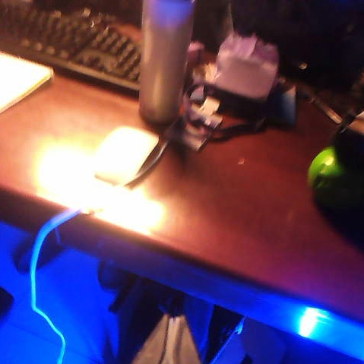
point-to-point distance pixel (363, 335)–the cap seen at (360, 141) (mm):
203
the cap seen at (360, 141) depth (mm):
376
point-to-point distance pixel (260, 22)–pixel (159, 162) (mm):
597
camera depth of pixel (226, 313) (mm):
890
